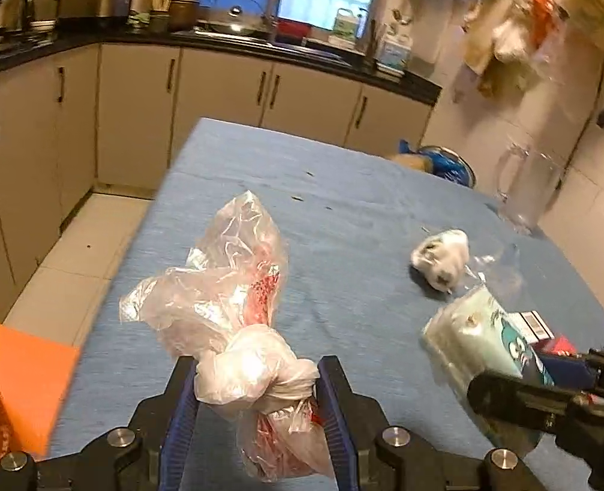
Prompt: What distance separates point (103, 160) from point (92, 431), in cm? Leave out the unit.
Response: 164.8

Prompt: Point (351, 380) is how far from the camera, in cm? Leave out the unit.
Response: 23.1

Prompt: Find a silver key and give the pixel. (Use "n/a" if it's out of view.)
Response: n/a

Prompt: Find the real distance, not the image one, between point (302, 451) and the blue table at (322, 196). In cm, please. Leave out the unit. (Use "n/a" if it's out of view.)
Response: 36.8

